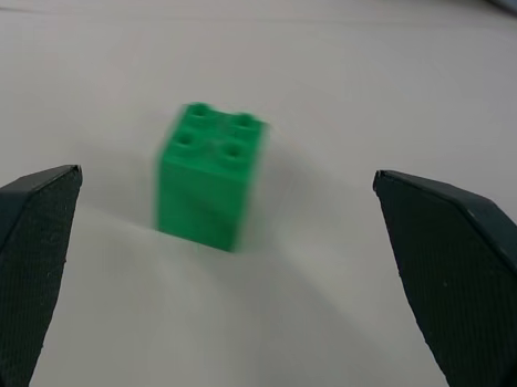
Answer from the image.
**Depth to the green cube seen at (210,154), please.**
roughly 14.0 cm

